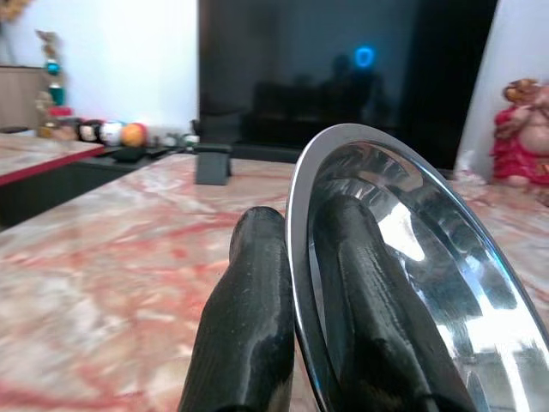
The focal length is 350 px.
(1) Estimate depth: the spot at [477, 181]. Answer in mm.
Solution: 1311 millimeters
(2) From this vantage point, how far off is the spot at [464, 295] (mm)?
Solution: 172 millimeters
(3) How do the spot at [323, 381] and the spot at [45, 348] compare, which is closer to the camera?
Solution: the spot at [323, 381]
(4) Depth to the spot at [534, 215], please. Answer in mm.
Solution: 648 millimeters
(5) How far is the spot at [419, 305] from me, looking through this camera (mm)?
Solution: 63 millimeters
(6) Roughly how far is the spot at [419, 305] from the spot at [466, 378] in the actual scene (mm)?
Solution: 124 millimeters
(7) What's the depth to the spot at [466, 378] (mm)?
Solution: 154 millimeters
